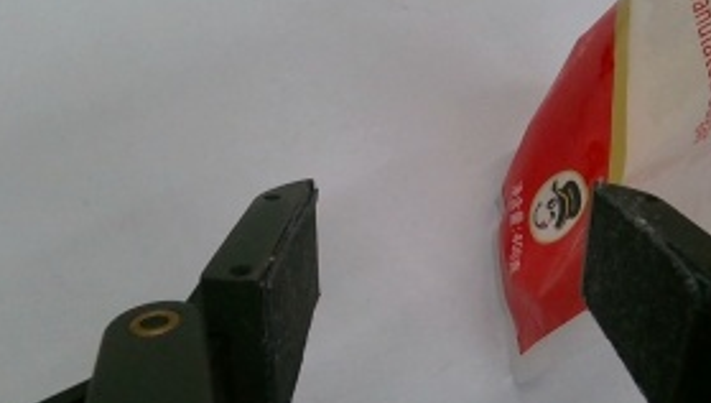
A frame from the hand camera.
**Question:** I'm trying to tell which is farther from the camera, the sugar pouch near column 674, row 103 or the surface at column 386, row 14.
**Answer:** the surface at column 386, row 14

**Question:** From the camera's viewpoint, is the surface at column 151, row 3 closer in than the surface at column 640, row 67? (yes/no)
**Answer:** no

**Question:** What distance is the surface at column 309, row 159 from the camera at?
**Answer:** approximately 0.193 meters

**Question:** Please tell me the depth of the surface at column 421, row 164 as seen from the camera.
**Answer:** approximately 0.201 meters

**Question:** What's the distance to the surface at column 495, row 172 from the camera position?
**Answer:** approximately 0.205 meters

